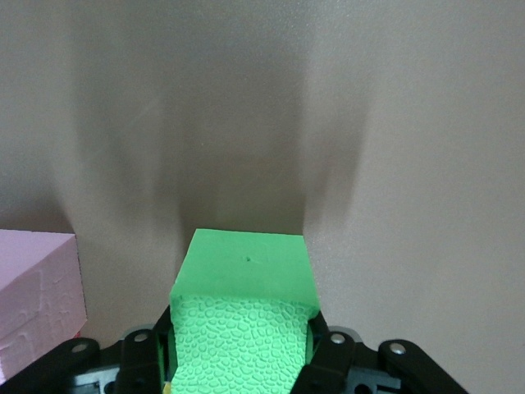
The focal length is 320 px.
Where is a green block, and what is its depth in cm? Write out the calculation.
Pixel: (244, 301)
Edge pixels: (171, 311), (318, 310)
Size in pixels = √((318 - 171)² + (311 - 310)²) = 147 px
True size ≈ 5.8 cm
Distance from the camera = focal length · true size / size in pixels = 320 · 5.8 / 147 = 12.6 cm
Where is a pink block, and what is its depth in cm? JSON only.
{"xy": [43, 308], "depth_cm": 15.5}
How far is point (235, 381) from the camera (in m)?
0.132
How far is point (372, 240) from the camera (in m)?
0.181
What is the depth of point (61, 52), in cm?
15.1
